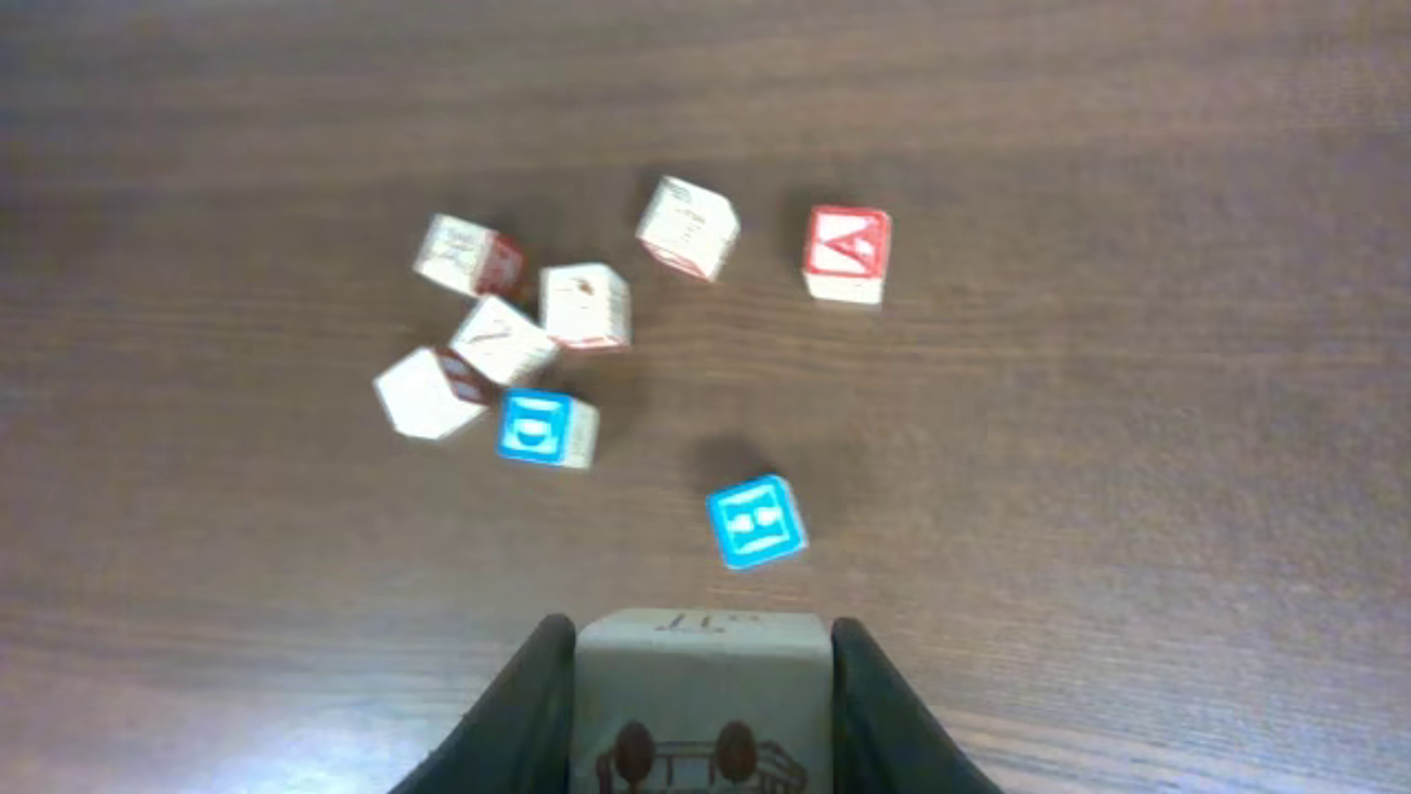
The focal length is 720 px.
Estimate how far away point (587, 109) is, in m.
0.359
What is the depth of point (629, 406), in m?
0.330
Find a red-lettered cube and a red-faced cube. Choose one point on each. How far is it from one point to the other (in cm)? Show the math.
Red-lettered cube: at (688, 230), depth ≈ 30.2 cm
Red-faced cube: at (849, 232), depth ≈ 28.6 cm
Gap across the image ≈ 6.5 cm
Depth gap = 30.2 − 28.6 = 1.6 cm
Distance = √(gap across the image² + depth gap²) = √(6.5² + 1.6²) = 6.7 cm
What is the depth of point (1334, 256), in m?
0.273
